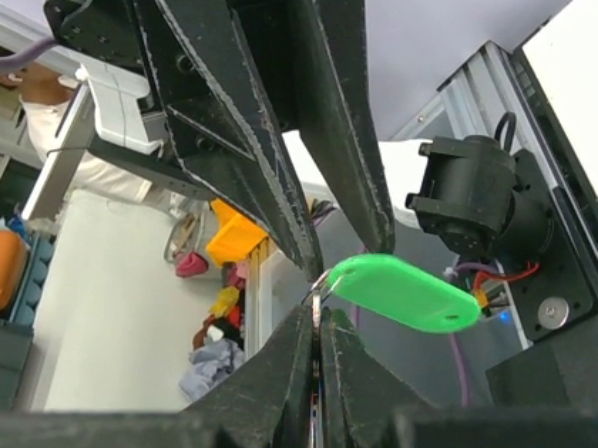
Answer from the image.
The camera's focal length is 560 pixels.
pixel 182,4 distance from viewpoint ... 148 millimeters.
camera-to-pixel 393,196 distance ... 460 millimeters.
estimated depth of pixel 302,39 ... 176 millimeters.
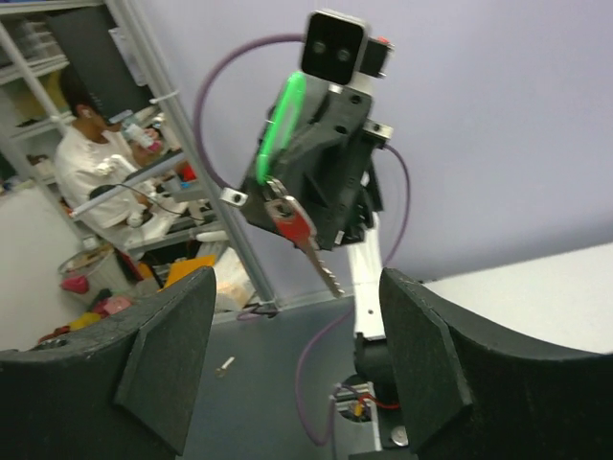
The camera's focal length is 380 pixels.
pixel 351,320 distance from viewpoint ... 811 millimeters.
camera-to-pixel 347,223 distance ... 352 millimeters.
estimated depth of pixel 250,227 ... 803 millimeters.
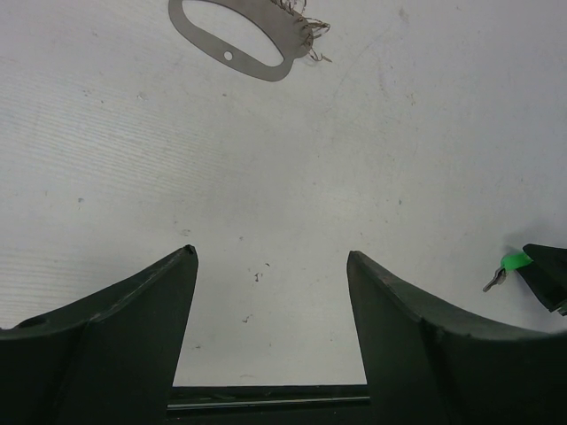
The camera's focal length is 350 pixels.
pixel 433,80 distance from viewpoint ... 437 millimeters.
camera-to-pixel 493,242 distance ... 507 millimeters.
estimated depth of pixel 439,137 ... 447 millimeters.
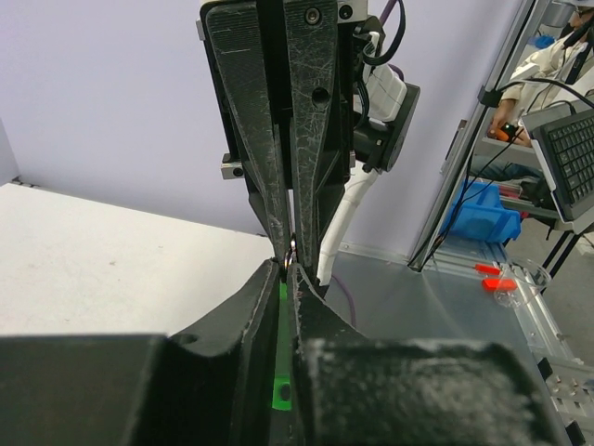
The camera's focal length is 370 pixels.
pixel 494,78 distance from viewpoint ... 608 millimeters.
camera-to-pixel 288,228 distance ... 159 millimeters.
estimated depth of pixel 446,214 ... 772 millimeters.
